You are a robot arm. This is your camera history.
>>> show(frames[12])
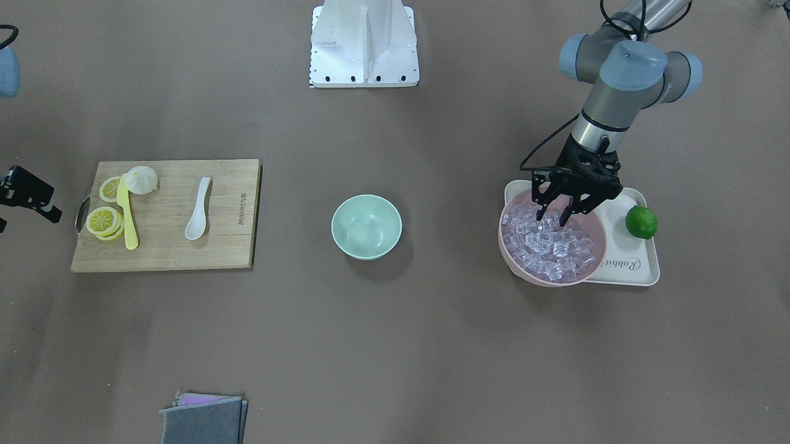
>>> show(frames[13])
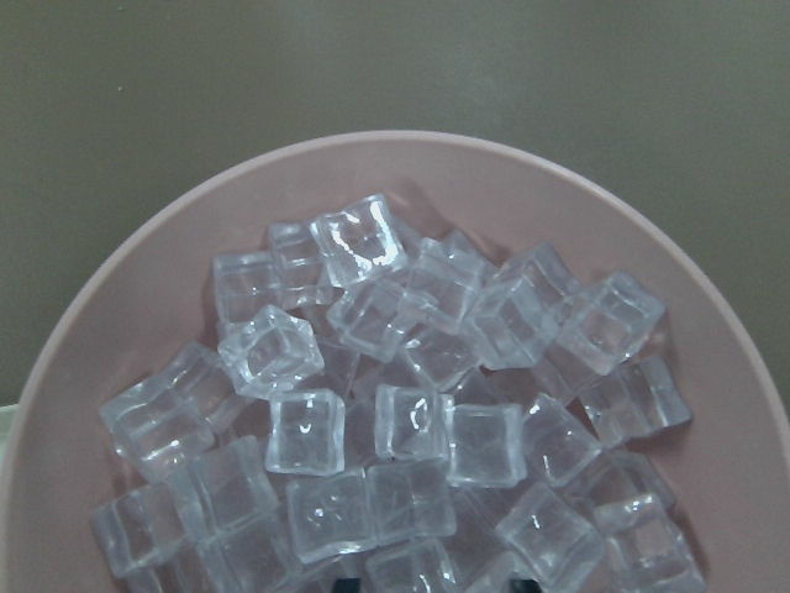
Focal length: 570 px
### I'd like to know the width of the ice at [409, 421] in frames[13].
2.1cm

